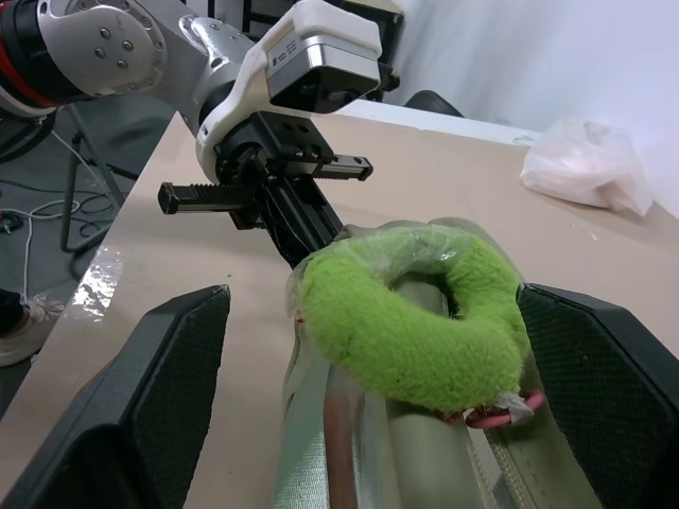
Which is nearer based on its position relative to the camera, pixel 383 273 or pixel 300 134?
pixel 383 273

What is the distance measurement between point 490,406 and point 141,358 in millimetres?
85

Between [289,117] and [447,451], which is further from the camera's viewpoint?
[289,117]

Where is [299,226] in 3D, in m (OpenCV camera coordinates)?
(-0.016, -0.013, 0.197)

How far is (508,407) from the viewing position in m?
0.105

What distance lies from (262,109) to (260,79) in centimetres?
1.7

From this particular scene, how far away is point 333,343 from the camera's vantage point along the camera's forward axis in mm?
110

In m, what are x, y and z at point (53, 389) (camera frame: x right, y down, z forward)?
(-0.166, 0.081, 0.247)

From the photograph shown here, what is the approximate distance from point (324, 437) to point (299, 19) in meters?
0.154

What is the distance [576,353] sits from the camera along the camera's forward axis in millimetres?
79

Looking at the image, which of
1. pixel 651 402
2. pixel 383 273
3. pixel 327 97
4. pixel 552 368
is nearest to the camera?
pixel 651 402

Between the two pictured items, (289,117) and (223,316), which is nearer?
(223,316)

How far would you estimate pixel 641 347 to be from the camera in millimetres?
67

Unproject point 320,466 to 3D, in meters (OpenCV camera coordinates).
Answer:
(-0.004, 0.062, 0.123)

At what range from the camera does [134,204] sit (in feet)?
1.296

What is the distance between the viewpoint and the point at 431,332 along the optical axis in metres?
0.107

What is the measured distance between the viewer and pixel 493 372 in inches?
4.08

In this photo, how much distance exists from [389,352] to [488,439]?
0.125ft

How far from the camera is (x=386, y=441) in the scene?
0.350ft

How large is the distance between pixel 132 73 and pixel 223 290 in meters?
0.188

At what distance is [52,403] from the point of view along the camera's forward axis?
240 millimetres

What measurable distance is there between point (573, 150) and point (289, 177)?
625 millimetres

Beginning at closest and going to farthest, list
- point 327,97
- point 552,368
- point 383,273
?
point 552,368 < point 383,273 < point 327,97
